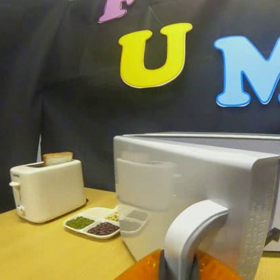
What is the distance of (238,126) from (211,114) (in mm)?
96

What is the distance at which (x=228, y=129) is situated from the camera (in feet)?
2.104

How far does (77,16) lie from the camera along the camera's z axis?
100.6 centimetres

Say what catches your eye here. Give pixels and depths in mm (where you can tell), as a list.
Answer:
- table (11, 270): 293 mm
- microwave (227, 197)

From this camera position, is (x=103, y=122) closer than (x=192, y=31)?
No

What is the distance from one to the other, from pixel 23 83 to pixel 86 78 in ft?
1.057

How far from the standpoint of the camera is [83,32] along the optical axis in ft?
3.173

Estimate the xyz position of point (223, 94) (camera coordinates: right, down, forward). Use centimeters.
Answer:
(25.6, -17.0, 64.6)

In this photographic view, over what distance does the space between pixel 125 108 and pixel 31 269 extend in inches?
26.49

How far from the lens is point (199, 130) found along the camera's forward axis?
0.690m

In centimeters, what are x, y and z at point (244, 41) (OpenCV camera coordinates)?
(32.2, -39.2, 61.0)

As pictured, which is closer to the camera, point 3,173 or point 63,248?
point 63,248

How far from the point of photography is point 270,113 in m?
0.572

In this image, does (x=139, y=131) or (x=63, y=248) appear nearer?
(x=63, y=248)

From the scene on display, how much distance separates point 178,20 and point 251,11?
28.0 centimetres

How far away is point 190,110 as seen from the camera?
70.5 centimetres

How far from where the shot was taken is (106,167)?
871mm

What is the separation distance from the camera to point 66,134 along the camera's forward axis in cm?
96.2
